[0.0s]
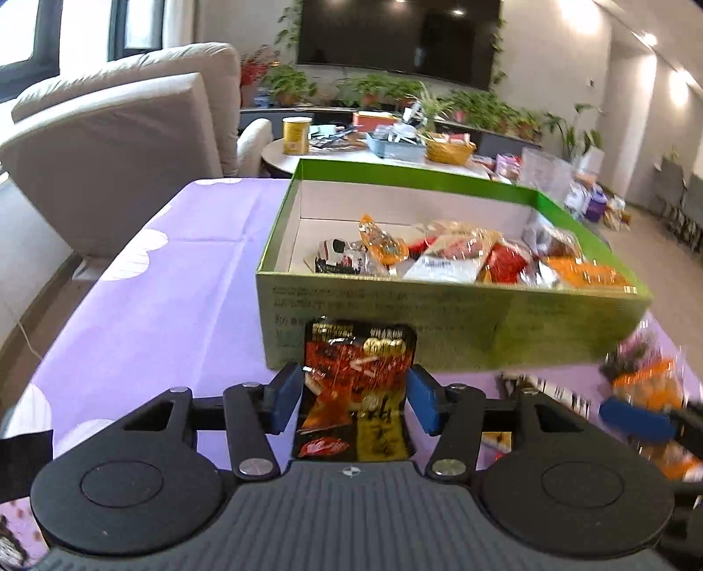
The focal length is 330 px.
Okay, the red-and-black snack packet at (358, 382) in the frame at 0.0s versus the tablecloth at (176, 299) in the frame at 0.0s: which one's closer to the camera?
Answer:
red-and-black snack packet
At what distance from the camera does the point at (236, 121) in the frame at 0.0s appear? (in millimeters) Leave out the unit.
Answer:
615
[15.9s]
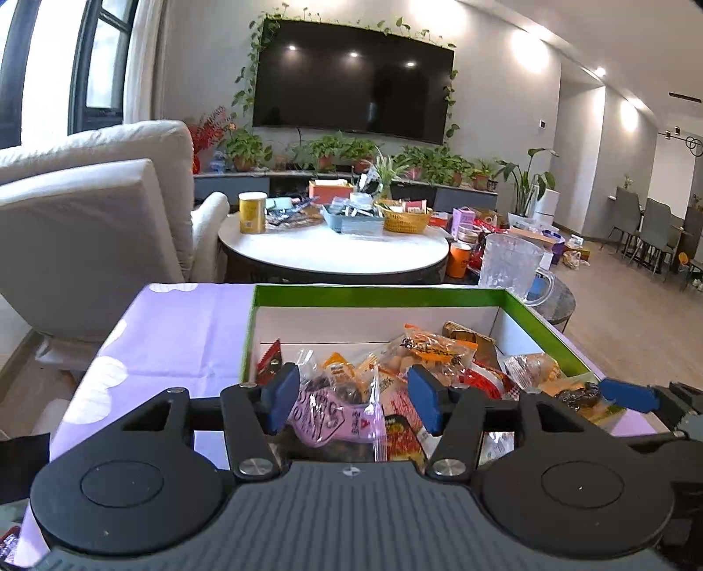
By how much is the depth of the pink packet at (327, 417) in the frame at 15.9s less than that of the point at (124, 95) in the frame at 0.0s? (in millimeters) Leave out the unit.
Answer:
193
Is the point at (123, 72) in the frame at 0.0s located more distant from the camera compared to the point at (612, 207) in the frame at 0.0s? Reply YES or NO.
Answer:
NO
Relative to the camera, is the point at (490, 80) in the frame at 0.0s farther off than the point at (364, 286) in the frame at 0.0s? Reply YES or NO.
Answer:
YES
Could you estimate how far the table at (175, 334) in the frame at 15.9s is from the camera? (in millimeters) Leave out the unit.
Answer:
319
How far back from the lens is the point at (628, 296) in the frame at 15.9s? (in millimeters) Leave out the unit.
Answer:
2085
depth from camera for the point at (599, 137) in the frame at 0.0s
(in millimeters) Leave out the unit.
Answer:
2392
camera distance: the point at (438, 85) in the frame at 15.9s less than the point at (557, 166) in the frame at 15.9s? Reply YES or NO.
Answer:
YES
